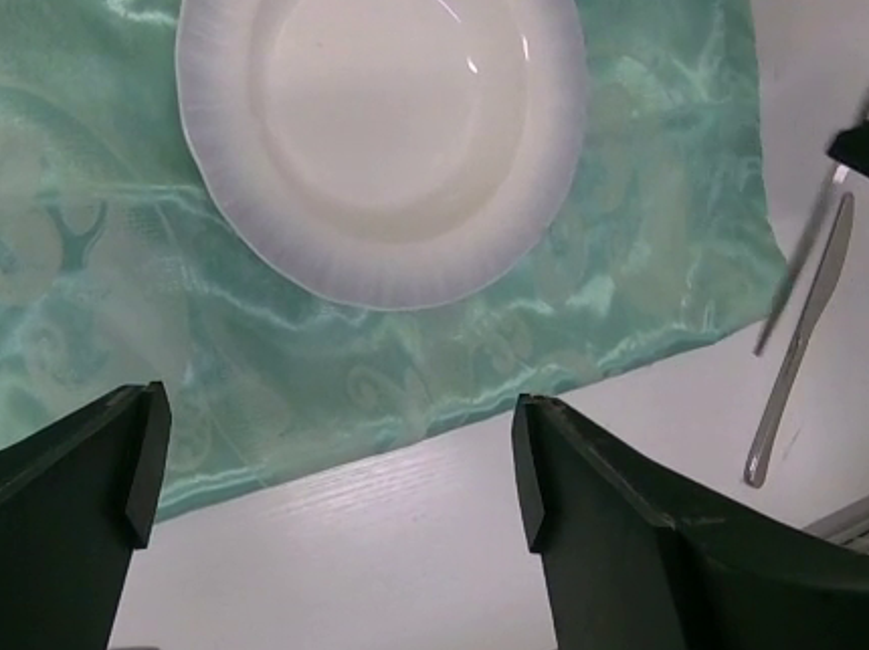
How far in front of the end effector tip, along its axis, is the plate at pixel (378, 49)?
261 mm more.
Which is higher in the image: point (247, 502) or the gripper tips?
The gripper tips are higher in the image.
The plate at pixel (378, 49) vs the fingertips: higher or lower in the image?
In the image, the plate at pixel (378, 49) appears higher than the fingertips.
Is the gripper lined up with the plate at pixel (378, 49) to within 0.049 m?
no
